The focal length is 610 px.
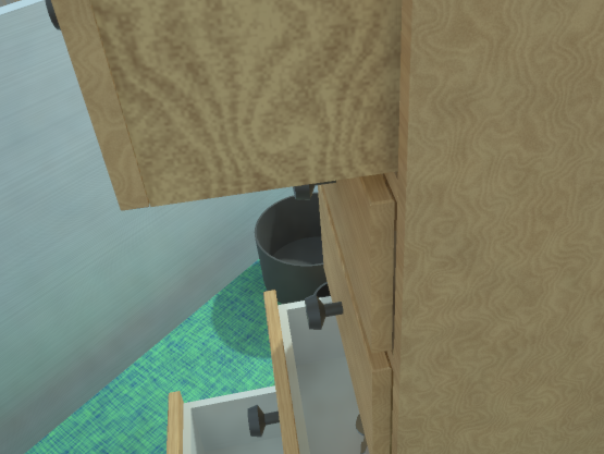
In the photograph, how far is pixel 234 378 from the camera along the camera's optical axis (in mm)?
843

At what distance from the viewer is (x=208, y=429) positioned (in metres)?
0.72

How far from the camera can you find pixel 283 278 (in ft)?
2.92

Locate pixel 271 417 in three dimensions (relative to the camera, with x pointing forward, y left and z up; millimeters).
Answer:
(557, 26, -169)

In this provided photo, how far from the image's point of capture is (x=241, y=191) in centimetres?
27.3

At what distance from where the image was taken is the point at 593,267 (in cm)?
30.9

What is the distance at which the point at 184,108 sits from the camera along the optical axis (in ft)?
0.80

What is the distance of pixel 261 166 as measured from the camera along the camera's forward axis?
10.47 inches

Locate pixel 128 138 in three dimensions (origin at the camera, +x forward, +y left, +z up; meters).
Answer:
(0.247, 0.068, 0.035)

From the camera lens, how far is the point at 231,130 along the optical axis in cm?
25.3

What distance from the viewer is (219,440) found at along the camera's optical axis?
2.413 feet

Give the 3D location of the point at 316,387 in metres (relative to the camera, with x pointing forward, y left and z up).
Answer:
(0.647, -0.015, -0.166)
